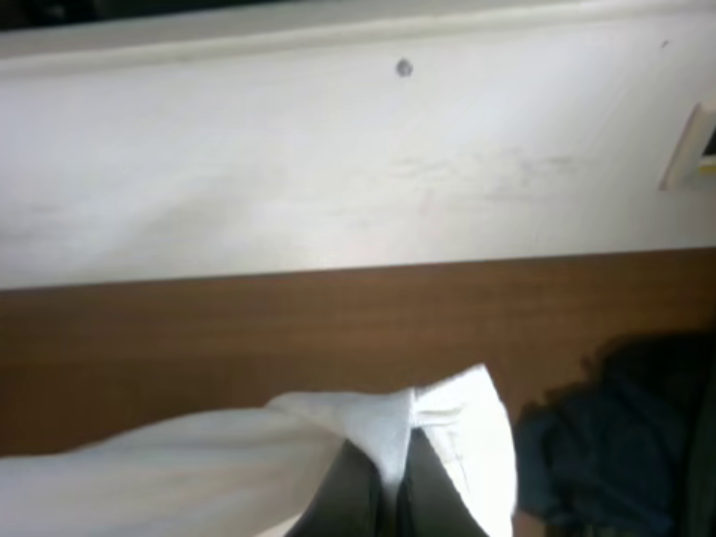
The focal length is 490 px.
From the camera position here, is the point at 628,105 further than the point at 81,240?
No

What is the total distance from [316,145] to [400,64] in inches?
5.78

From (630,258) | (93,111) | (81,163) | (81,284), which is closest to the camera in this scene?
(93,111)

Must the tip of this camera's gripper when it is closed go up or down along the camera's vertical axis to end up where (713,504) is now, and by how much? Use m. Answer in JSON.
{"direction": "down", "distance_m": 0.204}

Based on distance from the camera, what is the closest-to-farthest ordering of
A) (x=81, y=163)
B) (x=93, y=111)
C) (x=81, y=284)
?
(x=93, y=111)
(x=81, y=163)
(x=81, y=284)

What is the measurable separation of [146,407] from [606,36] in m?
0.717

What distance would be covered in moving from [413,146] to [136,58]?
0.322m

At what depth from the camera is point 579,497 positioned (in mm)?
502

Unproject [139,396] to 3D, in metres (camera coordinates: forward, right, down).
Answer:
(0.684, -0.301, 0.176)

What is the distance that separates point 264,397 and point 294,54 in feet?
1.409

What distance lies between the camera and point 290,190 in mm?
672

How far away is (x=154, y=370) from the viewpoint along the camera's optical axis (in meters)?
0.708

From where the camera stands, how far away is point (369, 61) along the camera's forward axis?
0.521 m

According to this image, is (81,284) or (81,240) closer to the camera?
(81,240)

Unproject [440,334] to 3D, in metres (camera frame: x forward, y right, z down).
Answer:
(0.686, 0.119, 0.095)

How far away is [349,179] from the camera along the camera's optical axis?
0.652m

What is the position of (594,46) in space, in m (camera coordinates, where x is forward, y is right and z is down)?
(0.494, 0.250, -0.234)

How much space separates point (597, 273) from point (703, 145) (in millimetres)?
226

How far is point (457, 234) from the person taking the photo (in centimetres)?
72.6

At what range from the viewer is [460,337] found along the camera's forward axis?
68.0 cm

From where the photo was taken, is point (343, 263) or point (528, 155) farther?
point (343, 263)

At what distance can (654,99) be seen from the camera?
53.6 centimetres

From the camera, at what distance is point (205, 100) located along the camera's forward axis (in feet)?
1.861

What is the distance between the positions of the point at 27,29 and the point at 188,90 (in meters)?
0.181

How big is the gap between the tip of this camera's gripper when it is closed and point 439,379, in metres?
0.568

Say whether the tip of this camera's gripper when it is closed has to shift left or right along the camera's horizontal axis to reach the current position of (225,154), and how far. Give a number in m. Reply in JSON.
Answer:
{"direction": "left", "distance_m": 0.173}

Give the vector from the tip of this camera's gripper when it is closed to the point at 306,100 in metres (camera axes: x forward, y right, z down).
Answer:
(0.466, -0.064, -0.228)
